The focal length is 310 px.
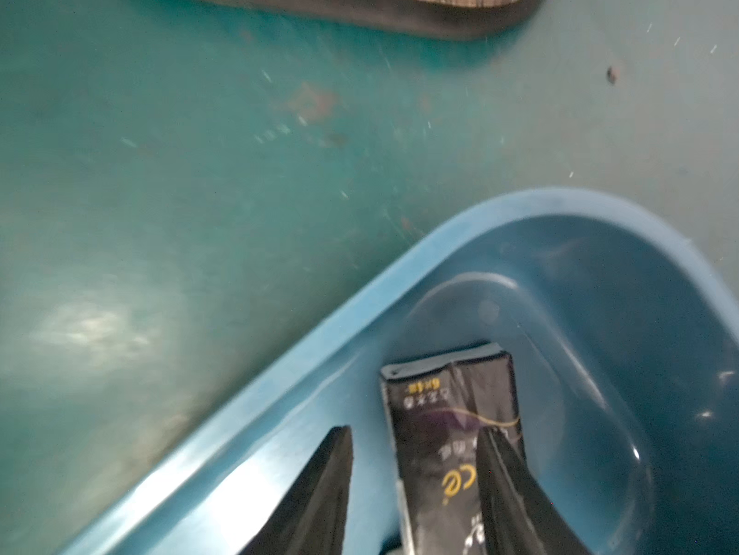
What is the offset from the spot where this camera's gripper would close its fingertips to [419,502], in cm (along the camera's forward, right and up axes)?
(0.9, 0.6, -2.1)

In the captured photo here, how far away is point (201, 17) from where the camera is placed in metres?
0.13

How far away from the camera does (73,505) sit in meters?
0.12

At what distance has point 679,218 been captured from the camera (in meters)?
0.14

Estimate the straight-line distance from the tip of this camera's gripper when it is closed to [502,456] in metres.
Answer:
0.03

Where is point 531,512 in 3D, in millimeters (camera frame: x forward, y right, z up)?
(59, 32, -43)

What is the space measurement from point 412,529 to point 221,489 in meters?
0.07

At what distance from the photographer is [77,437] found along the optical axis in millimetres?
122

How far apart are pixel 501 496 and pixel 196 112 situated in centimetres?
15.4

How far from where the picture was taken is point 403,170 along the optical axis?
5.14 inches

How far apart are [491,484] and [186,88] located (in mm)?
161

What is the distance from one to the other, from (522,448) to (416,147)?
0.384 ft

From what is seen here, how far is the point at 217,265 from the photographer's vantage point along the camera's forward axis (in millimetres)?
126

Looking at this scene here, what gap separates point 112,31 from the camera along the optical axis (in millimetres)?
126

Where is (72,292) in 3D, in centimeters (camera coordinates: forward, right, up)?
(12.3, -10.5, -0.5)

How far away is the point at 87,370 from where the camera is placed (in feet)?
0.40

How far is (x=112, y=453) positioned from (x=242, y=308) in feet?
0.21

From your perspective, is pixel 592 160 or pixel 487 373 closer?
pixel 487 373

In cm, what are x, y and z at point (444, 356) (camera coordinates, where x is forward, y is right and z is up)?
(11.6, 2.9, -2.8)

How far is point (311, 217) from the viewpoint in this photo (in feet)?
0.42

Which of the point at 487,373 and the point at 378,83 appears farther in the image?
the point at 378,83

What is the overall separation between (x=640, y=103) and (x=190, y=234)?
21.0 centimetres

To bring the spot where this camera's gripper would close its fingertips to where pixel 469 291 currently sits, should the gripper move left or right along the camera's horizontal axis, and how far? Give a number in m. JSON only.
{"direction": "right", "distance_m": 0.033}

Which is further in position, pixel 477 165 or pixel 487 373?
pixel 477 165

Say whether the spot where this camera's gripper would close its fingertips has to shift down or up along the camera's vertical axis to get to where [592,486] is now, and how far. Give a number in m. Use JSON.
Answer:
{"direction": "down", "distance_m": 0.036}
